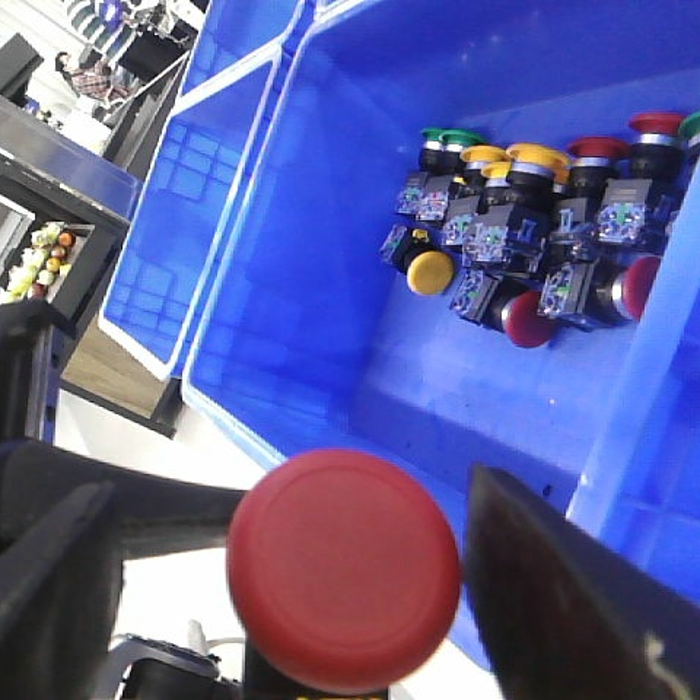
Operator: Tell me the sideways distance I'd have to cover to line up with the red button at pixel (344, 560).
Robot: Right: 0.007 m
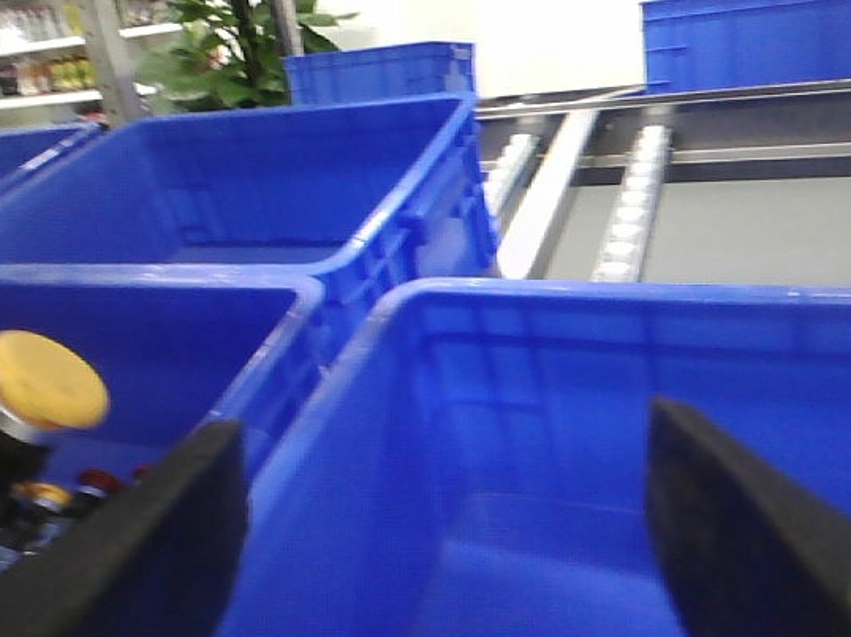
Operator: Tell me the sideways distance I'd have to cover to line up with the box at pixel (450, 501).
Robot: Right: 0.010 m
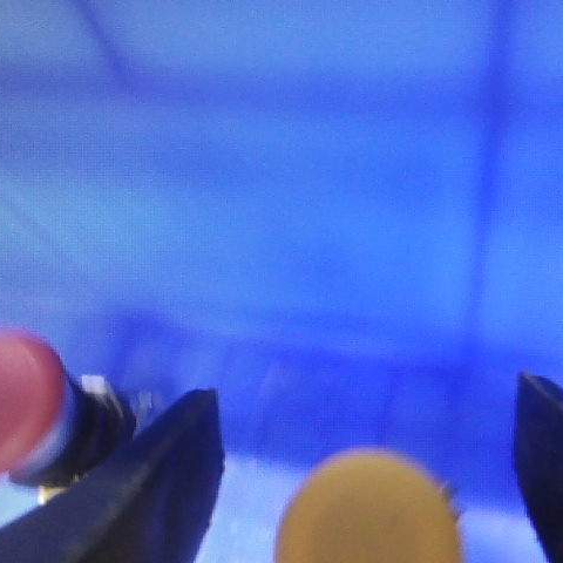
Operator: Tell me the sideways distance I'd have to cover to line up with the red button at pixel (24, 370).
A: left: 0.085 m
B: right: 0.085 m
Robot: A
